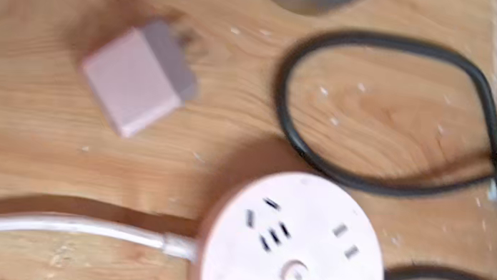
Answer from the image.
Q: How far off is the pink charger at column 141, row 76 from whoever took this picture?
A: 22.8 cm
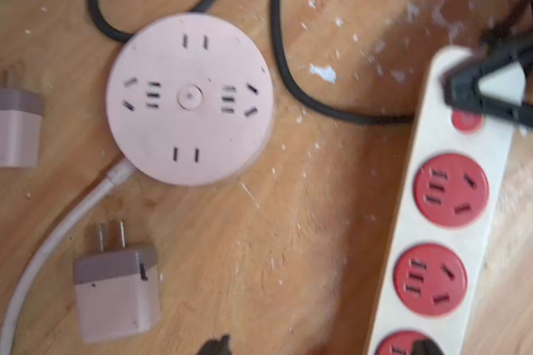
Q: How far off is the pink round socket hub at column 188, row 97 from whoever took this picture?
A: 23.7 cm
